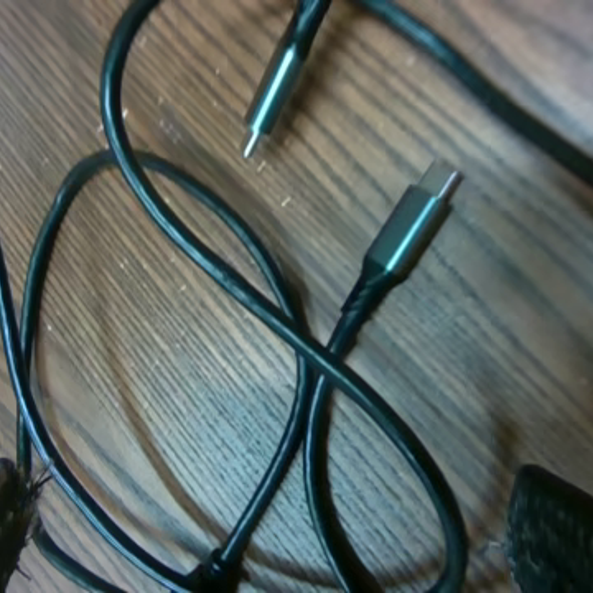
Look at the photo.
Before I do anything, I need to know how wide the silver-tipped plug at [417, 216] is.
Around 1.1 centimetres

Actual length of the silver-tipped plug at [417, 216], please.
Around 3.0 centimetres

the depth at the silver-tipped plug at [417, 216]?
Around 12.7 centimetres

